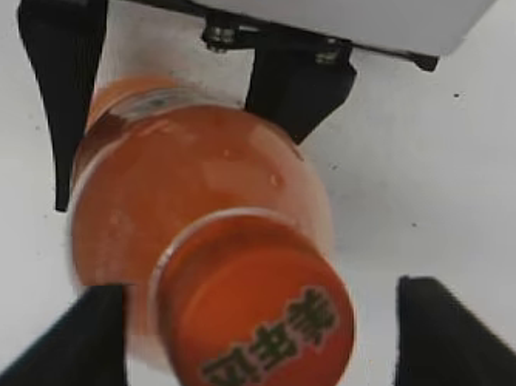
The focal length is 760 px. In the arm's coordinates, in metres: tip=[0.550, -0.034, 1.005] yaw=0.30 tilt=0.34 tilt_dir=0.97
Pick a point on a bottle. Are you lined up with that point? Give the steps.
Bottle: pixel (195, 189)
Going straight down, the gripper lands at: (266, 342)
Offset right in the image ≈ -0.006 m
Offset up in the image ≈ 0.021 m
Image right, in the arm's axes = (cos(yaw), sin(yaw)) = (cos(0.30), sin(0.30)) = (0.955, 0.296)
Image up, in the arm's axes = (-sin(yaw), cos(yaw)) = (-0.296, 0.955)
Move = offset right · image right + offset up · image up = -0.006 · (0.955, 0.296) + 0.021 · (-0.296, 0.955) = (-0.012, 0.018) m
Target = tip + move = (0.550, -0.034) + (-0.012, 0.018) = (0.538, -0.016) m
Distance to move = √((-0.012)² + 0.018²) = 0.022 m
Lined up (within 0.02 m)? 0.022 ≥ 0.02, so no
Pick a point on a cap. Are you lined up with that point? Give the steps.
Cap: pixel (255, 335)
Going straight down, the gripper lands at: (266, 342)
Offset right in the image ≈ -0.004 m
Offset up in the image ≈ 0.005 m
Image right, in the arm's axes = (cos(yaw), sin(yaw)) = (cos(0.30), sin(0.30)) = (0.955, 0.296)
Image up, in the arm's axes = (-sin(yaw), cos(yaw)) = (-0.296, 0.955)
Move = offset right · image right + offset up · image up = -0.004 · (0.955, 0.296) + 0.005 · (-0.296, 0.955) = (-0.005, 0.004) m
Target = tip + move = (0.550, -0.034) + (-0.005, 0.004) = (0.545, -0.030) m
Distance to move = √((-0.005)² + 0.004²) = 0.006 m
Lined up (within 0.02 m)? 0.006 < 0.02, so yes
